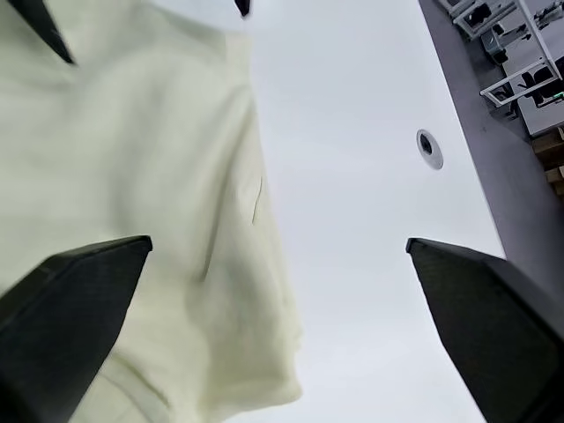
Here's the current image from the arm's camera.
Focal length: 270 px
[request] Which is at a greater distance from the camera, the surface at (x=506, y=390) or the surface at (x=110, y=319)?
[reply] The surface at (x=110, y=319).
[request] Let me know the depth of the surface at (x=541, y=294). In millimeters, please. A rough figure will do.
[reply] 55 millimetres.
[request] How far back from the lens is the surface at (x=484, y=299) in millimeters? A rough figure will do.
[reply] 62 millimetres.
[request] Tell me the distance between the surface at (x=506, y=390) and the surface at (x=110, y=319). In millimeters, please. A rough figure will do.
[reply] 102 millimetres.
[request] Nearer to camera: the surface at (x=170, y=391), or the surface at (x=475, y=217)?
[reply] The surface at (x=170, y=391).
